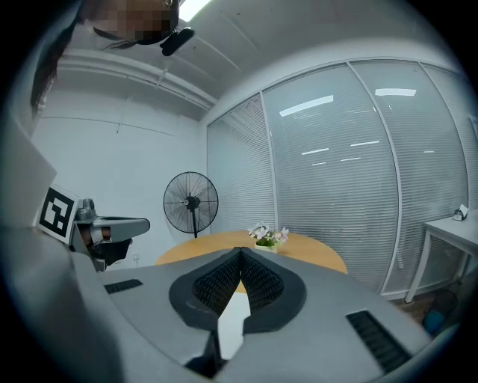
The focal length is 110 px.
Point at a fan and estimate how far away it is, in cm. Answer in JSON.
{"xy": [191, 201], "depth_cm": 134.6}
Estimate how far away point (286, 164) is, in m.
1.016
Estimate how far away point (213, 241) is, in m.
0.794
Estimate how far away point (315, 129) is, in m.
0.837
